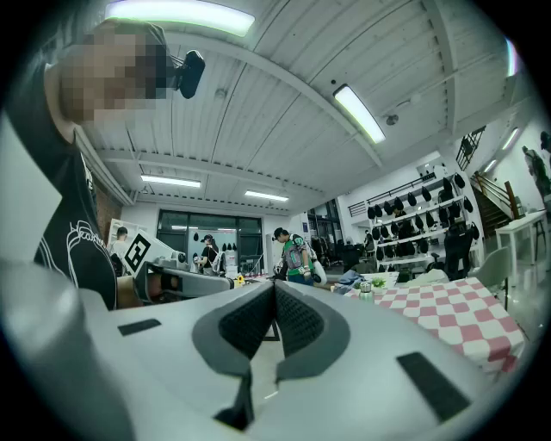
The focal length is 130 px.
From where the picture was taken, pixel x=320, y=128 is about 1742 millimetres away.
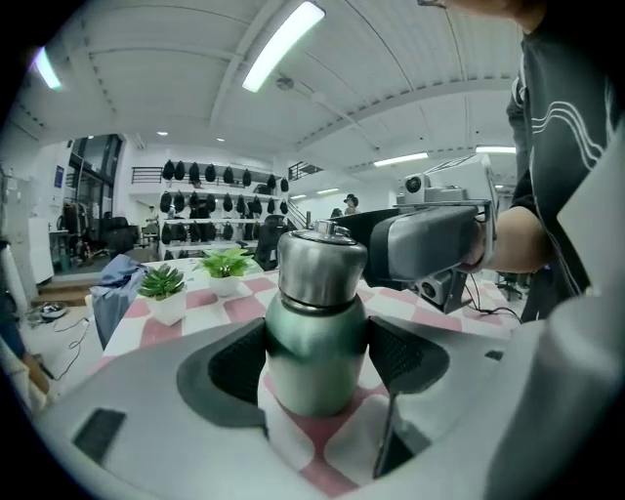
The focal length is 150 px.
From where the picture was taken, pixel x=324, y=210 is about 5808 millimetres away.
